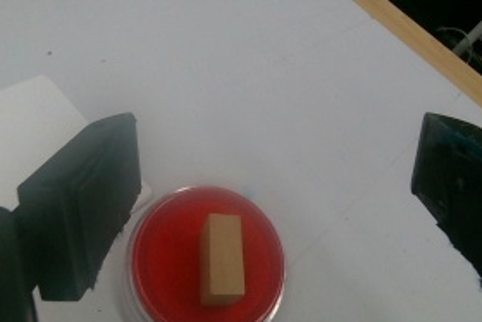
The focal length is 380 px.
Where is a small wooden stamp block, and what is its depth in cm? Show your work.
Location: (222, 255)
Edge pixels: (222, 212), (222, 305)
Size in pixels = 305 - 212 = 93 px
Physical size ≈ 3.9 cm
Distance = focal length * physical size / size in pixels = 380 * 3.9 / 93 = 15.9 cm
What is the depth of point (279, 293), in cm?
18.2
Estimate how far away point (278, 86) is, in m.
0.291
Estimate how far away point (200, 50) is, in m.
0.289
